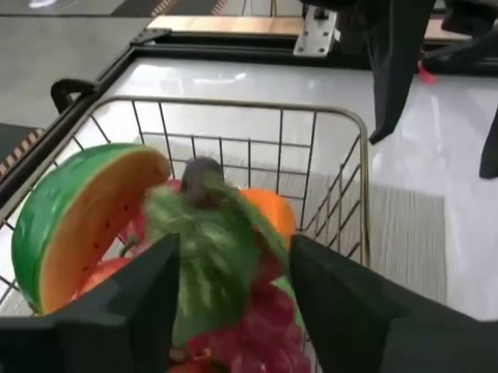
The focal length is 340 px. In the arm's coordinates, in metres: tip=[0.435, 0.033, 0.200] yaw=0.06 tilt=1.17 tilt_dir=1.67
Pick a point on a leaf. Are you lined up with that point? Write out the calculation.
Leaf: pixel (214, 254)
Spot straight below the gripper: (238, 287)
Offset right in the picture ~ -0.009 m
Offset up in the picture ~ 0.007 m
Picture right, in the arm's axes = (cos(yaw), sin(yaw)) = (cos(0.06), sin(0.06)) = (0.998, 0.060)
Picture up, in the arm's axes = (-sin(yaw), cos(yaw)) = (-0.060, 0.998)
Move = offset right * picture right + offset up * picture up = -0.009 * (0.998, 0.060) + 0.007 * (-0.060, 0.998) = (-0.009, 0.006) m
Goal = tip + move = (0.435, 0.033) + (-0.009, 0.006) = (0.426, 0.039) m
Length of the move = sqrt((-0.009)**2 + 0.006**2) = 0.011 m
Lined up (within 0.02 m)? 0.011 < 0.02, so yes
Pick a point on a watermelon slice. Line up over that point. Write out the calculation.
Watermelon slice: pixel (83, 228)
Spot straight below the gripper: (238, 287)
Offset right in the picture ~ -0.094 m
Offset up in the picture ~ 0.070 m
Picture right, in the arm's axes = (cos(yaw), sin(yaw)) = (cos(0.06), sin(0.06)) = (0.998, 0.060)
Picture up, in the arm's axes = (-sin(yaw), cos(yaw)) = (-0.060, 0.998)
Move = offset right * picture right + offset up * picture up = -0.094 * (0.998, 0.060) + 0.070 * (-0.060, 0.998) = (-0.098, 0.064) m
Goal = tip + move = (0.435, 0.033) + (-0.098, 0.064) = (0.337, 0.097) m
Length of the move = sqrt((-0.098)**2 + 0.064**2) = 0.117 m
Lined up already (within 0.02 m)? 0.117 >= 0.02, so no
